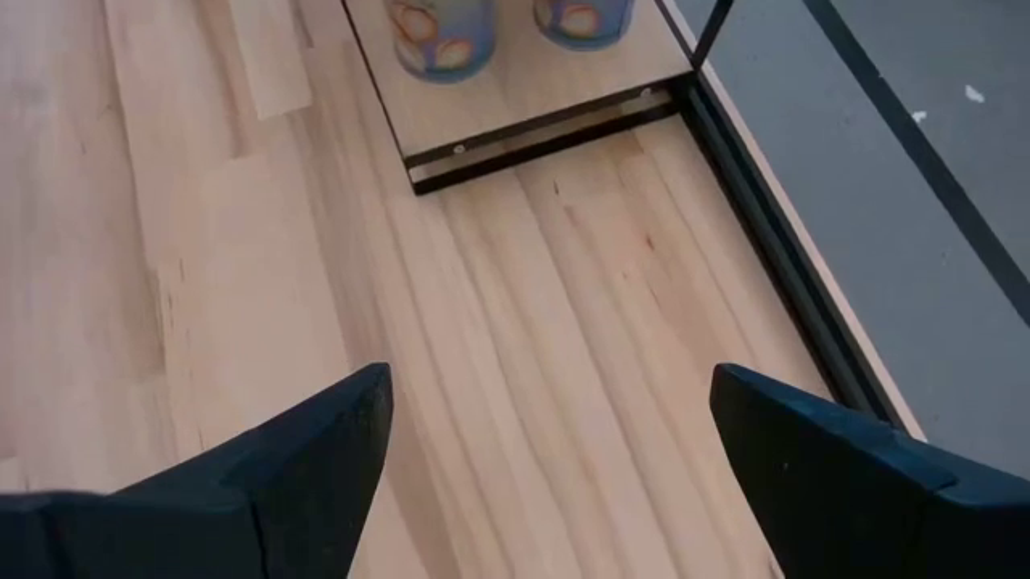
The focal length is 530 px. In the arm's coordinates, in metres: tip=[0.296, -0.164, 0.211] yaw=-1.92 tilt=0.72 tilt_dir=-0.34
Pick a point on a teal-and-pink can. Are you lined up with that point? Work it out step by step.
Teal-and-pink can: at (444, 31)
Going straight down, the gripper lands at: (527, 454)
Error right in the picture ~ -0.049 m
Error up in the picture ~ 0.224 m
Picture right, in the arm's axes = (cos(yaw), sin(yaw)) = (cos(-1.92), sin(-1.92)) = (-0.342, -0.940)
Picture up, in the arm's axes = (-sin(yaw), cos(yaw)) = (0.940, -0.342)
Move = error right * picture right + error up * picture up = -0.049 * (-0.342, -0.940) + 0.224 * (0.940, -0.342) = (0.227, -0.031) m
Target = tip + move = (0.296, -0.164) + (0.227, -0.031) = (0.523, -0.195) m
Length of the move = sqrt(0.227**2 + (-0.031)**2) = 0.229 m
Lined up (within 0.02 m)? 0.229 >= 0.02, so no
